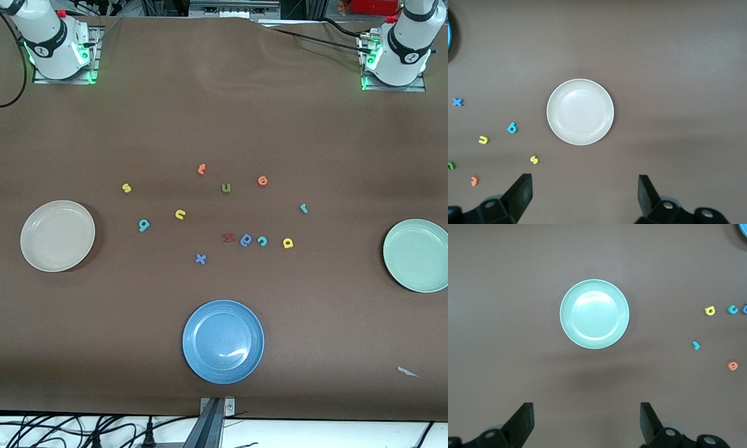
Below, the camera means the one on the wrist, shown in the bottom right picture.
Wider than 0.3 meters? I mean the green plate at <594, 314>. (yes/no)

no

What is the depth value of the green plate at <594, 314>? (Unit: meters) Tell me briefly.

The camera is separated from the green plate at <594, 314> by 0.533 meters.

